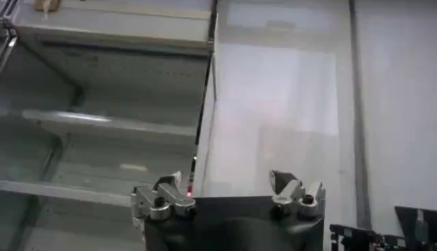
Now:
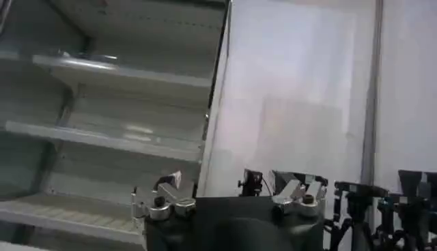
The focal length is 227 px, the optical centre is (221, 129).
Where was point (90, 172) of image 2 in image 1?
[75, 226]
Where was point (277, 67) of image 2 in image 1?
[264, 108]
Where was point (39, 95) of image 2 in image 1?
[26, 148]
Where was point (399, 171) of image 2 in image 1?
[396, 207]
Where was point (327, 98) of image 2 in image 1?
[315, 136]
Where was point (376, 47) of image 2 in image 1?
[357, 85]
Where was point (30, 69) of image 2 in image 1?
[18, 124]
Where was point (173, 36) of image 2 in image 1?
[161, 85]
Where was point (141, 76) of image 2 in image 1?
[128, 127]
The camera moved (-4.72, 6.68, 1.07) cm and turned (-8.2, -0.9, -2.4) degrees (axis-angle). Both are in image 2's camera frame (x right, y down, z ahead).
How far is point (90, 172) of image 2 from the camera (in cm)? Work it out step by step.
Same point in image 1: (75, 226)
Lens distortion: small
With the camera's turn undone = (75, 226) rotated by (8.2, 0.9, 2.4) degrees = (84, 183)
Disparity in y = 183 - 172 = 11 px
Pixels from centre = 183 - 129 = 54 px
Depth = (focal length * move down - pixels from centre * move ahead) / disparity = (227 * 6.68 - 54 * 1.07) / 11 = (1516.36 - 57.78) / 11 = 1458.58 / 11 = 132.6 cm
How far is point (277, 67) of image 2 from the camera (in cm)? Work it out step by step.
Same point in image 1: (264, 108)
Lens distortion: small
With the camera's turn undone = (264, 108) rotated by (8.2, 0.9, 2.4) degrees = (270, 76)
Disparity in y = 76 - 67 = 9 px, too small to triangulate
Estimated depth: about 164.5 cm
